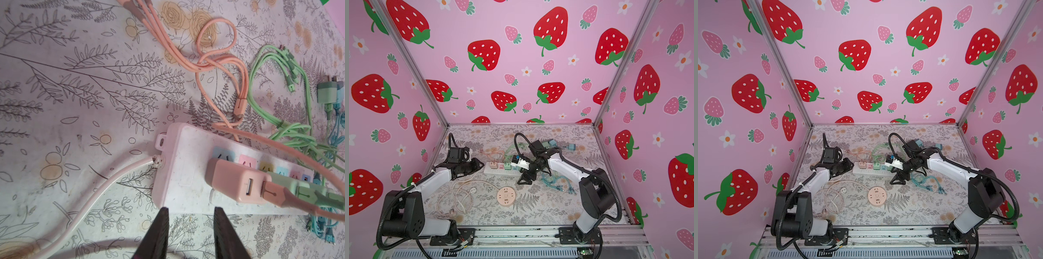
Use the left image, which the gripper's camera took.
(1) Is the pink plug cube @ (236, 180) at a distance of less than 1 inch from the tips of the gripper fingers? True or false?
Solution: false
